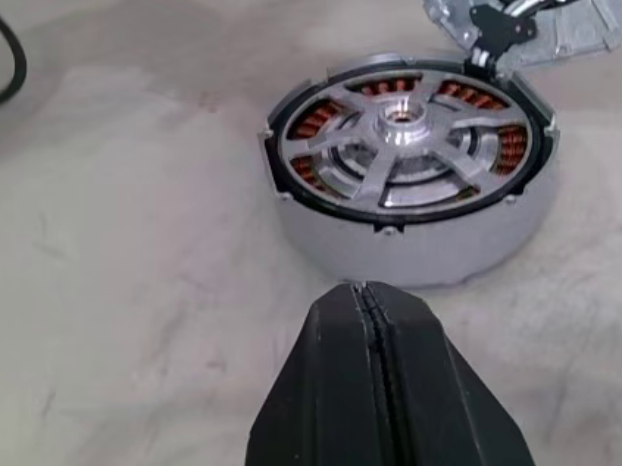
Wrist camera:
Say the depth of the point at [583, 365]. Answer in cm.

14.8 cm

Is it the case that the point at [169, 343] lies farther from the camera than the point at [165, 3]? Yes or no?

No

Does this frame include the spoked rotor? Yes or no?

Yes

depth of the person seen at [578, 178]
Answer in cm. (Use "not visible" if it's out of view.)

not visible

